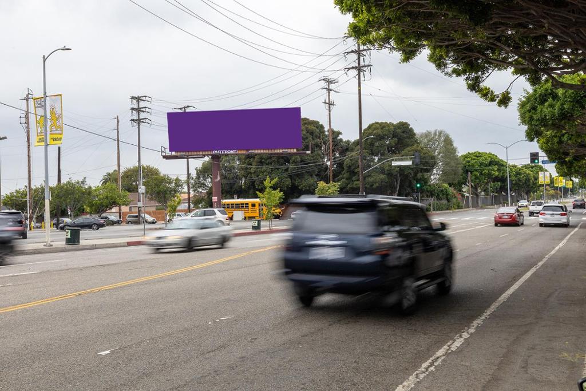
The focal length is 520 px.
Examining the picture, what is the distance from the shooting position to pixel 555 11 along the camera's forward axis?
10375mm

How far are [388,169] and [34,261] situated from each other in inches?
2148

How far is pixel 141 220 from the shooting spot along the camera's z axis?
64.4m

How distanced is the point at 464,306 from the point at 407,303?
1.48m

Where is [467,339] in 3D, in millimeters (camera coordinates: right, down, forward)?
(2171, 1797, 6457)

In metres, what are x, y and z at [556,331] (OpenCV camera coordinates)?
(3.52, 1.81, 6.92)

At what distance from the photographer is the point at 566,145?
29125 mm

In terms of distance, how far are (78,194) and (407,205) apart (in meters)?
63.5

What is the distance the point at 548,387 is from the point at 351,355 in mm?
1963

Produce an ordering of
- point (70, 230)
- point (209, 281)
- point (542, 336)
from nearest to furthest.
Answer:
point (542, 336) → point (209, 281) → point (70, 230)

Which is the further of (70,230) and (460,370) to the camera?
(70,230)

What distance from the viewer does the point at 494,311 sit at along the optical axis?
8180 mm

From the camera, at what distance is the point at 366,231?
7285mm

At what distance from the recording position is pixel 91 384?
486 cm

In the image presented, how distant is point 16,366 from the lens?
542 centimetres

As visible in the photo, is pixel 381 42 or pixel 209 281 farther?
pixel 381 42

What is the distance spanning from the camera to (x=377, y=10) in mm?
11453

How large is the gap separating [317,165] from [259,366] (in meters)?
66.1

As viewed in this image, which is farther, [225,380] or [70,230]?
[70,230]

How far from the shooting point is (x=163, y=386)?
4777 mm

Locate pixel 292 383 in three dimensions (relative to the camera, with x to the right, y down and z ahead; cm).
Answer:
(0, 176, 486)

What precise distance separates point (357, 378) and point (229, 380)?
1236 mm

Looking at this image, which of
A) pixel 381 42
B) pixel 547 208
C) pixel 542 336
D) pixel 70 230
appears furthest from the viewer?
pixel 547 208
